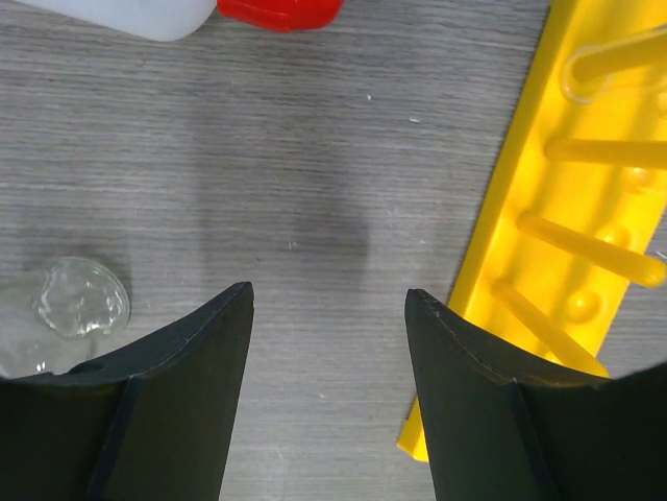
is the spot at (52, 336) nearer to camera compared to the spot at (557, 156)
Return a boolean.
False
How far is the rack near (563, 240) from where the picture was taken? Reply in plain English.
5.7 in, roughly.
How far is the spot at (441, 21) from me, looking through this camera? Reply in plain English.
The spot at (441, 21) sits about 6.4 in away.
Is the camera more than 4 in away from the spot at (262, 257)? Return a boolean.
True
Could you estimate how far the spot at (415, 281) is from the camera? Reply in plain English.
It's roughly 7.7 in from the lens.
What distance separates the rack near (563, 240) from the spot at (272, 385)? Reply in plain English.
Approximately 5.8 in.
